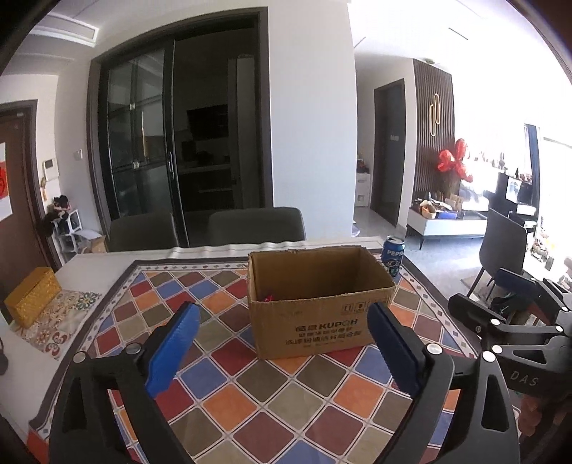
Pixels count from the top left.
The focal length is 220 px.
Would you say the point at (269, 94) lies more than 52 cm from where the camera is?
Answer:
yes
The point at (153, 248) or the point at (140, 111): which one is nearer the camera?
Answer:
point at (153, 248)
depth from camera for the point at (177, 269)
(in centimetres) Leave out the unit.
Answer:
64.7
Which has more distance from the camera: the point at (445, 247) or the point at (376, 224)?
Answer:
point at (376, 224)
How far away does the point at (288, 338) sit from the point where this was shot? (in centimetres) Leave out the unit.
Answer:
32.9
